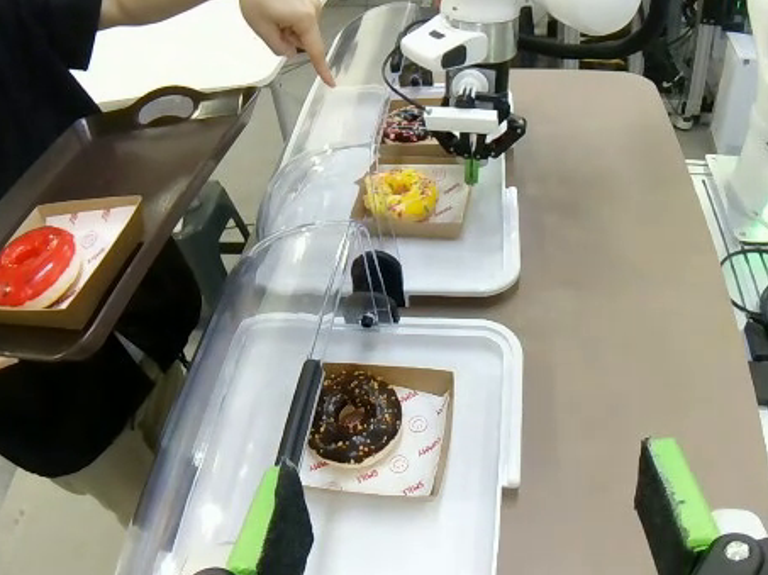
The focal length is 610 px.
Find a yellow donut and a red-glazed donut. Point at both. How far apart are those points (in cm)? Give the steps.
Yellow donut: at (402, 192), depth: about 77.1 cm
Red-glazed donut: at (36, 268), depth: about 40.3 cm
Difference across the image: about 29.0 cm
Depth difference = 77.1 - 40.3 = 36.8 cm
Distance = sqrt(difference across the image^2 + depth difference^2) = sqrt(29.0^2 + 36.8^2) = 46.9 cm
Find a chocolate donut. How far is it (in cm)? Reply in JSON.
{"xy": [360, 416], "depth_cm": 54.7}
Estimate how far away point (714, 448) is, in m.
0.521
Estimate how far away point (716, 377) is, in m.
0.574
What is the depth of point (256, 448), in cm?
55.5
